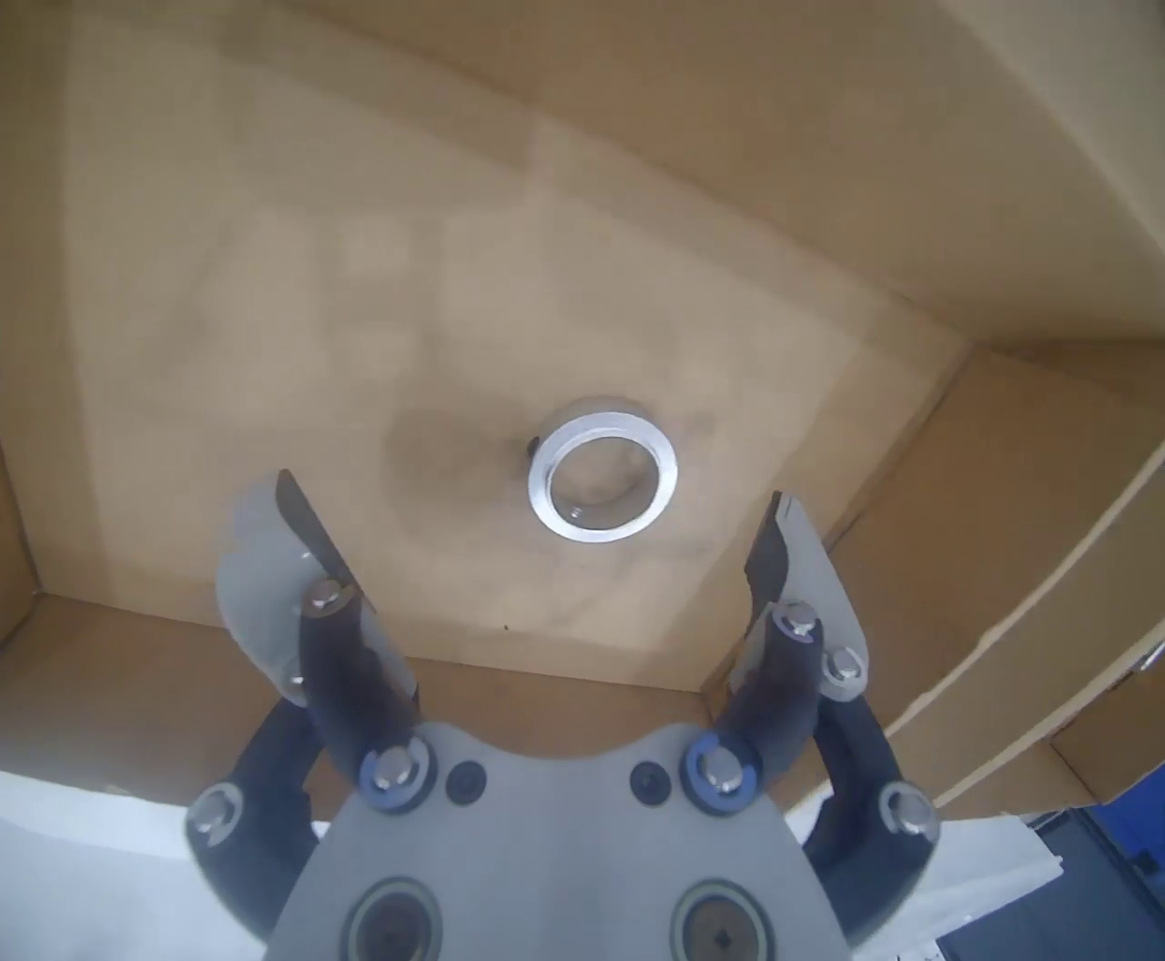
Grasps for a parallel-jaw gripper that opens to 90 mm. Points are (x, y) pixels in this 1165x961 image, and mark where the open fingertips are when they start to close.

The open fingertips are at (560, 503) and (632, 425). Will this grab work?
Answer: No

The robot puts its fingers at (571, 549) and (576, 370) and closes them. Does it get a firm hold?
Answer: Yes

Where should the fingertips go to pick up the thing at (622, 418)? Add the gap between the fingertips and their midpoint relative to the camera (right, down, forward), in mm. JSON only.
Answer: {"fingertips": [[501, 506], [694, 429]], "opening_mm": 72, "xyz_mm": [11, -4, 151]}

